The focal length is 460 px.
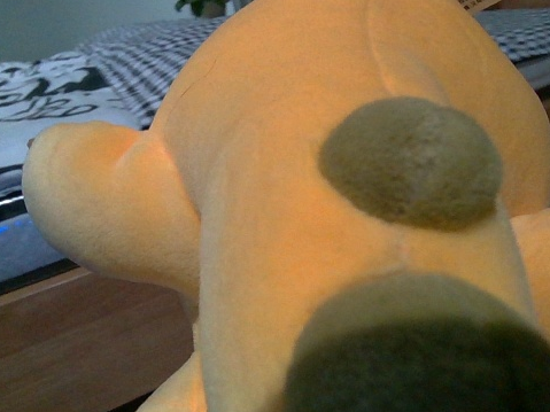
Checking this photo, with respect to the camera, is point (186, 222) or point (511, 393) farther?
point (186, 222)

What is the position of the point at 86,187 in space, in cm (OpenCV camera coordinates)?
(-4.9, -0.5, 11.9)

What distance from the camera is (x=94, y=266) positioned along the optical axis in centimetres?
12.5

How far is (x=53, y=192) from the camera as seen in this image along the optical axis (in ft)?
0.39

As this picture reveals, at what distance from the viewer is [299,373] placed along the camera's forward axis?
67 mm

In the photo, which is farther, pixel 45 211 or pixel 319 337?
pixel 45 211

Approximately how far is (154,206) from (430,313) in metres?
0.07

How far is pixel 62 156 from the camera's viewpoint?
0.12m

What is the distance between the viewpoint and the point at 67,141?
0.12m

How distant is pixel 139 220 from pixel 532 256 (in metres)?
0.09

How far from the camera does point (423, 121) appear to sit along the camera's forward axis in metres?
0.07

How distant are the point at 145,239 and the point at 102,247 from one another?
0.043 feet

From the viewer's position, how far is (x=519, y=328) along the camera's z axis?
65 millimetres

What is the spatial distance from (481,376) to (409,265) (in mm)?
17

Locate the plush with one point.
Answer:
(350, 138)

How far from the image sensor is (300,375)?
67mm

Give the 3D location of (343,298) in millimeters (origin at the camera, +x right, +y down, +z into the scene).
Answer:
(10, 14, 68)
